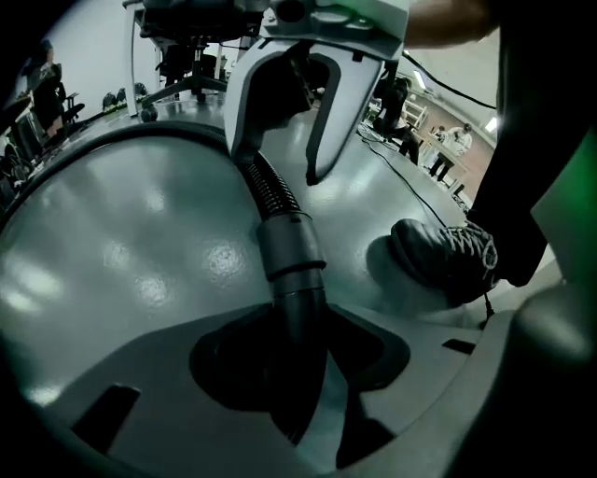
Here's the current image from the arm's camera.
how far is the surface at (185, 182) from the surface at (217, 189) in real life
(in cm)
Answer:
5.3
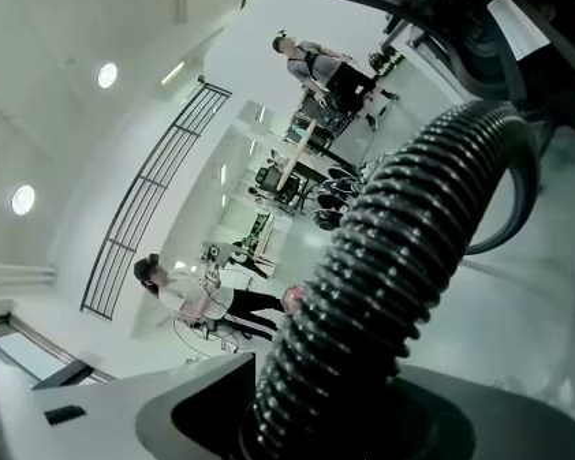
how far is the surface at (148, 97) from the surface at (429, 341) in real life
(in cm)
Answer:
766.5
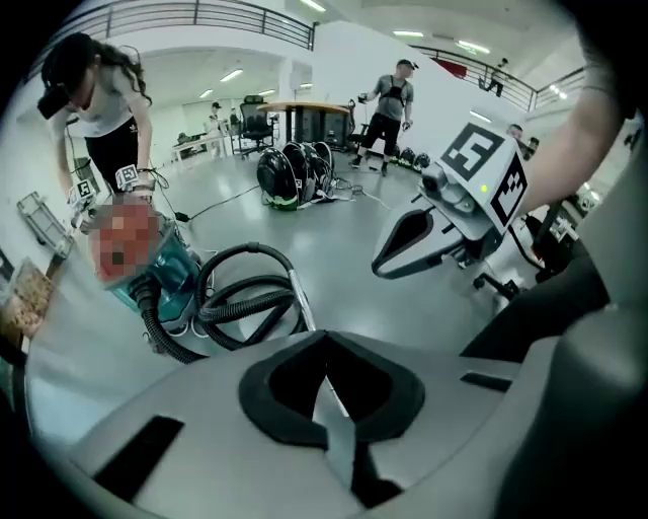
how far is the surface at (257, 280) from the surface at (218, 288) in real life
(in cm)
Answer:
20.3
